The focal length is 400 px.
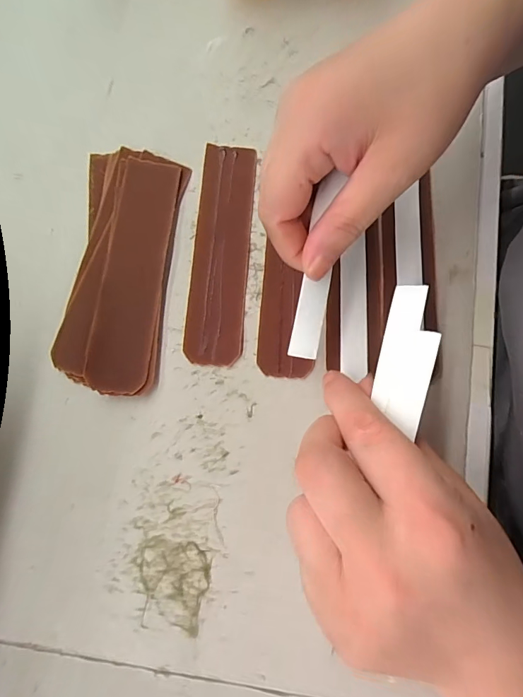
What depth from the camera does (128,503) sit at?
0.208m

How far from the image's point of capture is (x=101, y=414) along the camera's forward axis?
218 millimetres

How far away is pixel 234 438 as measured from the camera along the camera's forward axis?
8.54 inches

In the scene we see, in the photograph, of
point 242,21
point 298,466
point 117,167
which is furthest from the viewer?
point 242,21

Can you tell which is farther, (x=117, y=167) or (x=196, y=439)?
(x=117, y=167)

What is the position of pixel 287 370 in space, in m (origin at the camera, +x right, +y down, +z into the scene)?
(0.014, 0.012, 0.225)

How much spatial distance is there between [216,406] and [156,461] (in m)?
0.042

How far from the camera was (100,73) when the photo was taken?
279 millimetres

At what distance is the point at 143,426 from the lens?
21.7 centimetres

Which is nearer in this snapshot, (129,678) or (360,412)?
(360,412)

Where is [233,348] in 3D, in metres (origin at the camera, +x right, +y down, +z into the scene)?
(-0.016, 0.000, 0.226)

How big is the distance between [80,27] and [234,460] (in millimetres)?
327

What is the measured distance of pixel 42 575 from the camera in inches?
7.93

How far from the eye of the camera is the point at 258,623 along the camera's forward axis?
19.9cm

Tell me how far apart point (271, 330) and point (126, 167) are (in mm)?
132

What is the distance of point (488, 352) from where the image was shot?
23.4 cm

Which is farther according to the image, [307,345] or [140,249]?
[140,249]

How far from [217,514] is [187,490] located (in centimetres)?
2.0

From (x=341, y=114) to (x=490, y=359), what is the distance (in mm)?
160

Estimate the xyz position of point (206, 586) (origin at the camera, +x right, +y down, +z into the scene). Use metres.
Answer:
(-0.027, 0.117, 0.199)

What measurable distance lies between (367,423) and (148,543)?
0.418 feet

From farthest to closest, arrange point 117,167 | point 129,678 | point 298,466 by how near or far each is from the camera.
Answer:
1. point 117,167
2. point 129,678
3. point 298,466

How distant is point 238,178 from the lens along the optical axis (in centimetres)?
25.3
